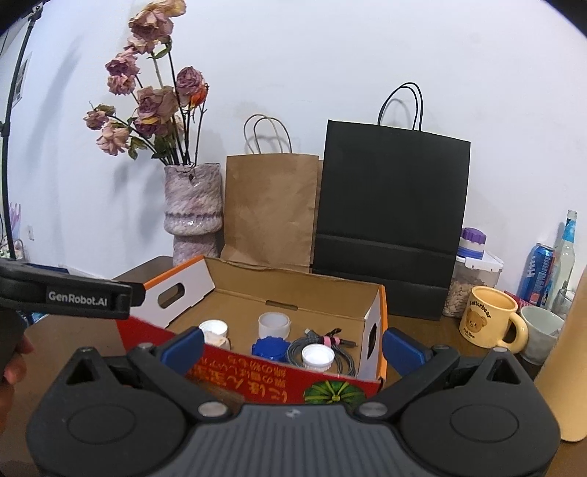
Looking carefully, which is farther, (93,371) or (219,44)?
(219,44)

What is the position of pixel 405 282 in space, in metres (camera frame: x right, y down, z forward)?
(0.195, 0.032, 0.453)

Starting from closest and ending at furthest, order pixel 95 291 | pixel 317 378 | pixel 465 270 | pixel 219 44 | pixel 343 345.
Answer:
pixel 95 291 → pixel 317 378 → pixel 343 345 → pixel 465 270 → pixel 219 44

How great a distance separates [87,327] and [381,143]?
0.573 m

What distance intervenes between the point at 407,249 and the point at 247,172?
0.347 meters

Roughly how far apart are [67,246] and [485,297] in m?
1.412

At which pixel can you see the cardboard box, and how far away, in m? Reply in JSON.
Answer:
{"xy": [279, 294], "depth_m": 0.475}

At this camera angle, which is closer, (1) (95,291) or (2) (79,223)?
(1) (95,291)

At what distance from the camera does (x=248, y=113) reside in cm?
53.9

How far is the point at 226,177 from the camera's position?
1.846 ft

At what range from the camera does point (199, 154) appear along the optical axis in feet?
1.962

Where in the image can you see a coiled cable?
[349, 361]

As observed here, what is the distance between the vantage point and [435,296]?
0.443 metres

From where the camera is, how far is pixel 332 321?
43.8 cm

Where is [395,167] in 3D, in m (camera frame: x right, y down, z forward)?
(0.165, -0.159, 0.407)

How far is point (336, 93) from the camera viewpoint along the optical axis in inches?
18.91

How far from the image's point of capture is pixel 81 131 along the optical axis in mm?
674

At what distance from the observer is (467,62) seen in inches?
14.63

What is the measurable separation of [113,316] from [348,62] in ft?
1.954

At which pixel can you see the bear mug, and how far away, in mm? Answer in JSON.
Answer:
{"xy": [490, 317], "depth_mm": 349}
